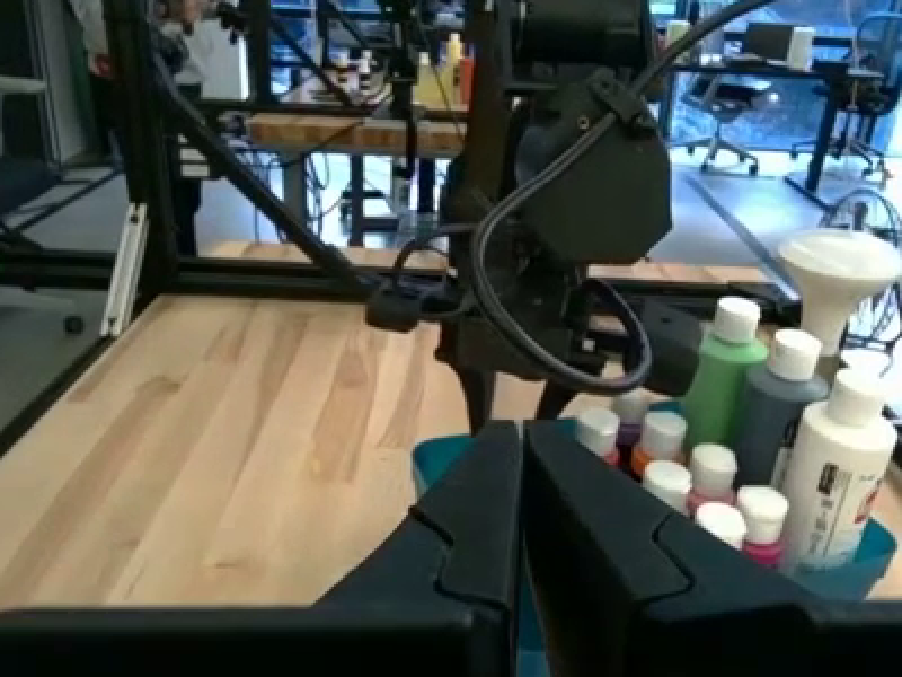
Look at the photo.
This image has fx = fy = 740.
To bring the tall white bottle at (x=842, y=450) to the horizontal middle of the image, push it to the left.
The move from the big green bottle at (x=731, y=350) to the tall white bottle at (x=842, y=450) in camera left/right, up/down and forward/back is 2.9 cm to the right, 5.2 cm down and 8.6 cm back.
